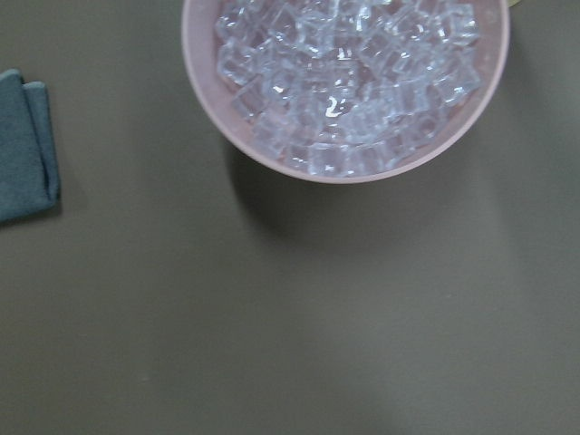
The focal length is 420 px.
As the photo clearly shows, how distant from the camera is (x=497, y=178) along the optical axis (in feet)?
1.126

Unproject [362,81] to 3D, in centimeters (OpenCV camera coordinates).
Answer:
(5.2, -10.0, 30.9)

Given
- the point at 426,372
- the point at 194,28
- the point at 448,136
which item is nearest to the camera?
the point at 448,136

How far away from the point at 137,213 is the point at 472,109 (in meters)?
0.271

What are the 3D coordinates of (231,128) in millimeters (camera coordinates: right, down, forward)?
(-40, -60, 284)

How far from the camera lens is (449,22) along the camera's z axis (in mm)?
286

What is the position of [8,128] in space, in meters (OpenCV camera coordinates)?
(-0.246, -0.077, 0.363)

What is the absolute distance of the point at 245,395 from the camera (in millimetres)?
344

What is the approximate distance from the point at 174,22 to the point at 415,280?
0.998 feet

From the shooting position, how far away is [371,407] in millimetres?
337

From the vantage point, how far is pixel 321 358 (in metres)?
0.342

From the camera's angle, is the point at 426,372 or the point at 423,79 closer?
the point at 423,79

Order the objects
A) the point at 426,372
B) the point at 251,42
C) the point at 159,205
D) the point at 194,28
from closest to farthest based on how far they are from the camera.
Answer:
the point at 194,28 → the point at 251,42 → the point at 426,372 → the point at 159,205

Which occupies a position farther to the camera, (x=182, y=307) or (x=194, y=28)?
(x=182, y=307)

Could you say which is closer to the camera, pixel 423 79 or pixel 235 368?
pixel 423 79

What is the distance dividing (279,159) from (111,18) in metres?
0.223

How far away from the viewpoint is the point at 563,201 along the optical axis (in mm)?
339

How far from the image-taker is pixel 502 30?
0.250m

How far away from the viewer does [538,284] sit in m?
0.336

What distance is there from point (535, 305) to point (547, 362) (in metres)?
0.045

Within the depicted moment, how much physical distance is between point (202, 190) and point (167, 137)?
56 millimetres

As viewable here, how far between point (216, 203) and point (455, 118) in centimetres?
19.7

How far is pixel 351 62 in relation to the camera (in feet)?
1.020
